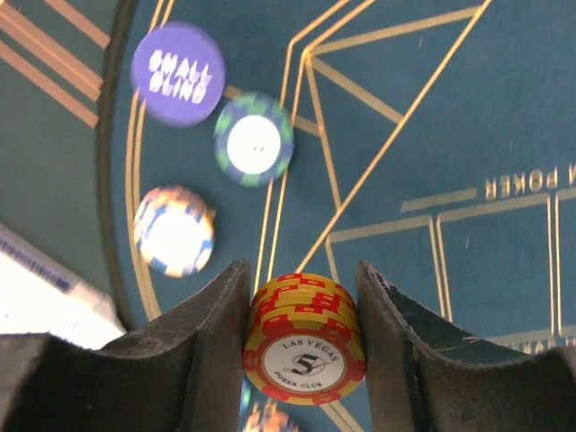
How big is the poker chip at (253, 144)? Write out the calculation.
Real size: about 4.7 cm
Endpoints: (251, 92), (256, 185)
Size in pixels = sqrt((256 - 251)^2 + (185 - 92)^2) = 93 px
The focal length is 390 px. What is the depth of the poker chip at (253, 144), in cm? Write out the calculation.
Distance = focal length * real size / size in pixels = 390 * 4.7 / 93 = 19.7 cm
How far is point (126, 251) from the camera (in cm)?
23.7
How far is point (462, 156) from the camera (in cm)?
20.4
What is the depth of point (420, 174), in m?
0.21
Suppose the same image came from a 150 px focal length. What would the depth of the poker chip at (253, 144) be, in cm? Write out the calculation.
Distance = focal length * real size / size in pixels = 150 * 4.7 / 93 = 7.6 cm
